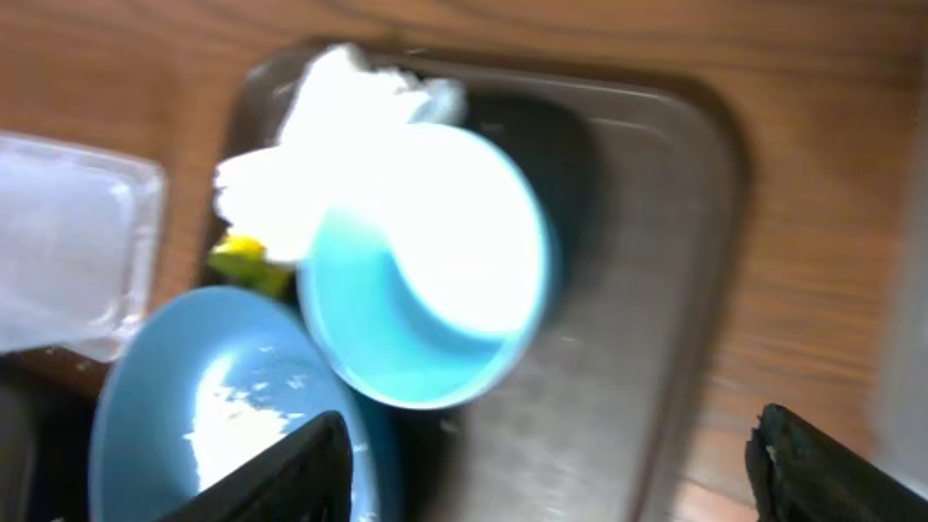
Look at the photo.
### Is it false that the blue dish at <221, 381> sits left of the photo's centre?
(A) no (B) yes
A

### Does a leftward nudge carry the blue dish at <221, 381> away from the centre or toward the centre of the image?
(A) toward the centre (B) away from the centre
B

